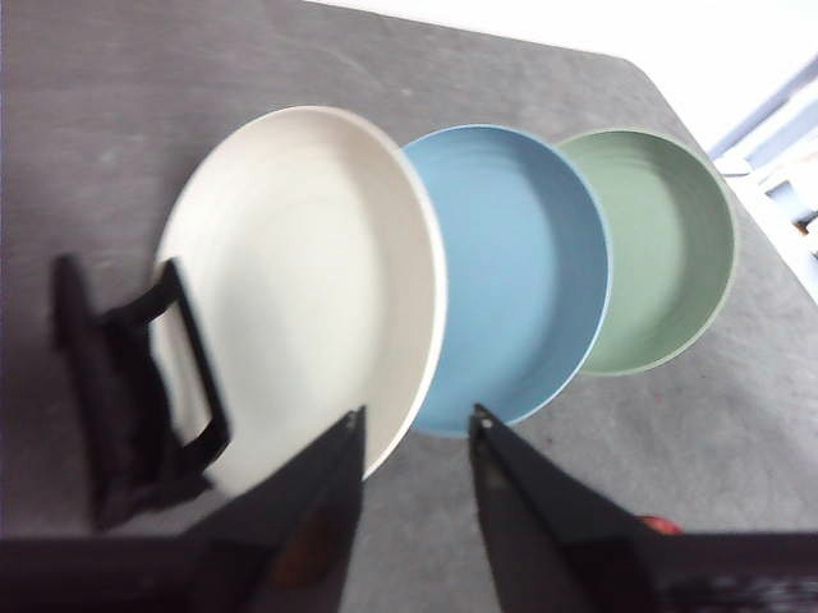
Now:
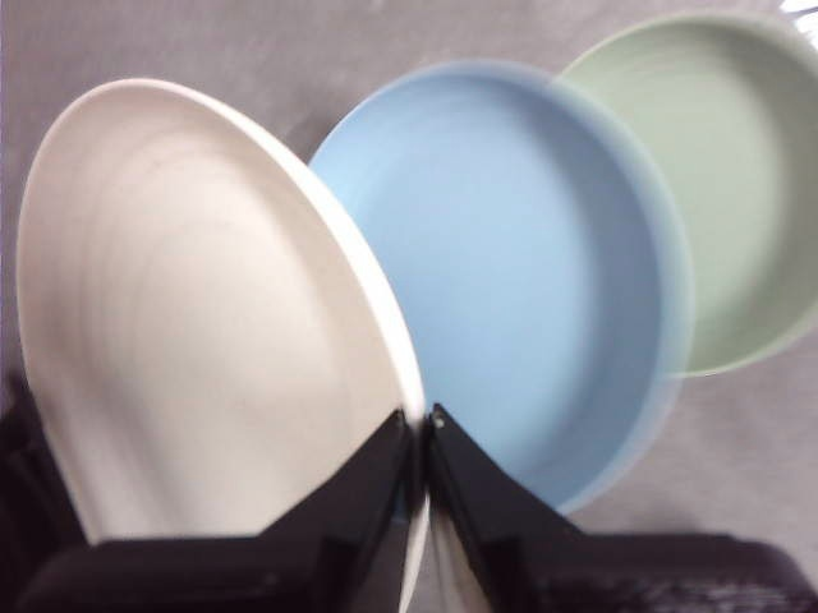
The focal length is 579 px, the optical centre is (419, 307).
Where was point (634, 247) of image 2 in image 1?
[582, 246]
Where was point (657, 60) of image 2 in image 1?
[606, 158]
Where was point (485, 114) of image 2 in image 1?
[497, 159]
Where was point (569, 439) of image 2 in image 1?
[526, 373]
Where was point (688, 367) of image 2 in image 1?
[605, 368]
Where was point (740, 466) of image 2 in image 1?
[638, 468]
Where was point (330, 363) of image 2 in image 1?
[412, 253]
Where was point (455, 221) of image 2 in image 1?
[464, 228]
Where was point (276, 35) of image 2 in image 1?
[332, 96]
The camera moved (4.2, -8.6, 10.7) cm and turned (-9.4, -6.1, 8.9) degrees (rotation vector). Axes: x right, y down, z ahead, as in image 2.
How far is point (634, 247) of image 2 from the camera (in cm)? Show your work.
Match in image 1: (582, 246)
Lens distortion: small
Corrected for the turn = (582, 246) rotated by (9.4, 6.1, -8.9) degrees = (638, 112)
Disparity in y = 112 - 247 = -135 px
Pixels from centre = 112 - 307 = -195 px
Depth = (focal length · move down - pixels from centre · move ahead) / disparity = (579 · (-8.6) - (-195) · 10.7) / (-135) = (-4979.4 - (-2086.5)) / (-135) = -2892.9 / (-135) = 21.4 cm
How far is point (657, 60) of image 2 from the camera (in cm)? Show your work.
Match in image 1: (606, 158)
Lens distortion: small
Corrected for the turn = (606, 158) rotated by (9.4, 6.1, -8.9) degrees = (655, 7)
Disparity in y = 7 - 60 = -53 px
Pixels from centre = 7 - 307 = -300 px
Depth = (focal length · move down - pixels from centre · move ahead) / disparity = (579 · (-8.6) - (-300) · 10.7) / (-53) = (-4979.4 - (-3210)) / (-53) = -1769.4 / (-53) = 33.4 cm
